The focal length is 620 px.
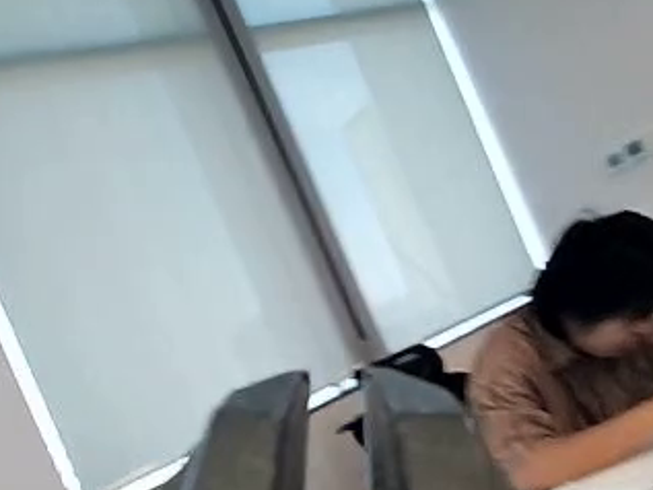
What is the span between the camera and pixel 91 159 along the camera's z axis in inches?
76.92

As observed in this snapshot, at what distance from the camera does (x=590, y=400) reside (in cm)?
113.5

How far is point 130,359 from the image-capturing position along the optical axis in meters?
1.793

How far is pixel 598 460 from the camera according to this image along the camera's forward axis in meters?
0.964

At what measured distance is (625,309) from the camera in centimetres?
104.7

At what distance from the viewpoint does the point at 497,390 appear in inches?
43.95

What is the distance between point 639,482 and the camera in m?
0.854
